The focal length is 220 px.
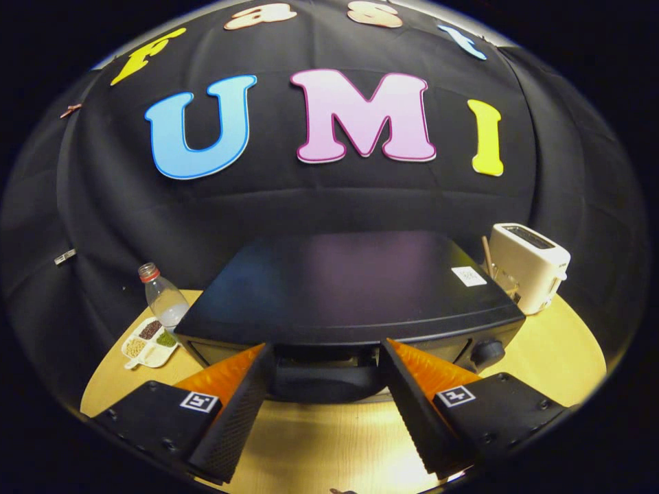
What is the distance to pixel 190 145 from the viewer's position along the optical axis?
0.413m

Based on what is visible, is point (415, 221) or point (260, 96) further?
point (415, 221)

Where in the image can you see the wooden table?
[561,356]

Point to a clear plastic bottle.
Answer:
[163,298]

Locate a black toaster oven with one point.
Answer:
(348,289)

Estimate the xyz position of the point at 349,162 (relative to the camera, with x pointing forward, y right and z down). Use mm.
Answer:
(462, 46, -218)

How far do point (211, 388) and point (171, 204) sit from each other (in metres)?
0.582

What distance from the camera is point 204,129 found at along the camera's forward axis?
40.0 centimetres

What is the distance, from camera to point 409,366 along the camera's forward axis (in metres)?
0.098

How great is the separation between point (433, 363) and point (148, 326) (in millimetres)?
544

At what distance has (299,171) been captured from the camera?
46.6cm

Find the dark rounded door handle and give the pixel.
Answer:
(324, 383)

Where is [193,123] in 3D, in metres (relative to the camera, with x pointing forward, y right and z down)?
(0.387, -0.338, -0.358)

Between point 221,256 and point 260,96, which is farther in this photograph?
point 221,256

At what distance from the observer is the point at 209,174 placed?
45.1 cm

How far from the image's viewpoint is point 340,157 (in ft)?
1.489

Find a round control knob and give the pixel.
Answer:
(487, 351)

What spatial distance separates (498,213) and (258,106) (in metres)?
0.735

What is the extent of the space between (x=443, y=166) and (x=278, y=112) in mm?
422

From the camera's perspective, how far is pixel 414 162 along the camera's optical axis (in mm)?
463

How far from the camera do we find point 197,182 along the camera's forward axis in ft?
1.494

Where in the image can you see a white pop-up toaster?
(530, 264)
